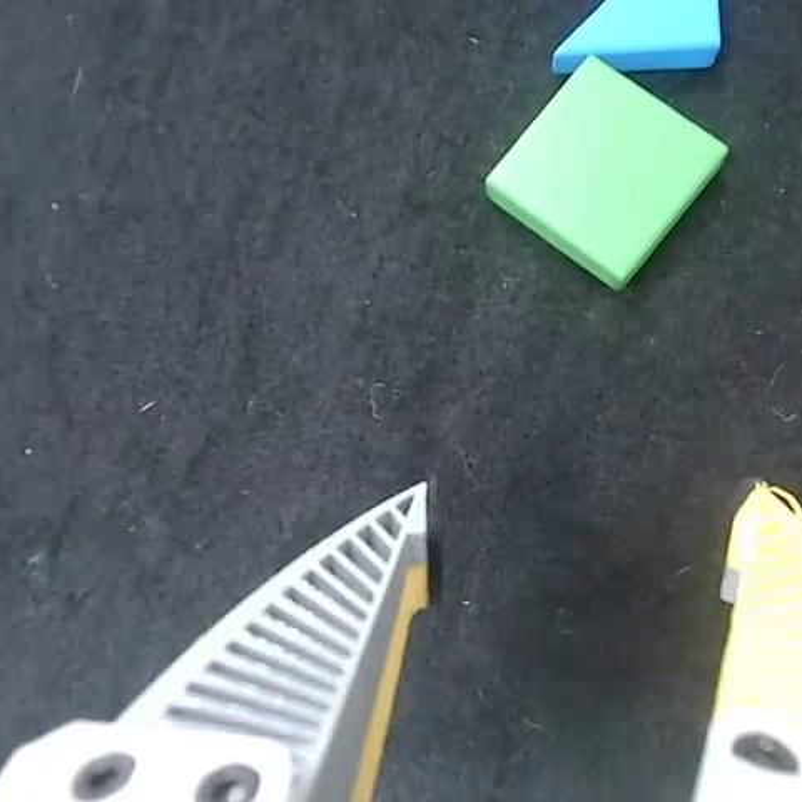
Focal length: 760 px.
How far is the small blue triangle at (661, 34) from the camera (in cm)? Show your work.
Real size ≈ 3.2 cm
Opposite edges: (566, 37), (720, 33)
Apparent size = sqrt((720 - 566)^2 + (37 - 33)^2) = 154 px
Distance = focal length * real size / apparent size = 760 * 3.2 / 154 = 15.8 cm
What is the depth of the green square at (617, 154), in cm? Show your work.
Real size ≈ 3.7 cm
Opposite edges: (548, 241), (661, 101)
Apparent size = sqrt((661 - 548)^2 + (241 - 101)^2) = 180 px
Distance = focal length * real size / apparent size = 760 * 3.7 / 180 = 15.6 cm
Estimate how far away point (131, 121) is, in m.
0.175
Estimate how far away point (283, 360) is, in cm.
16.2
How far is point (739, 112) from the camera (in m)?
0.161
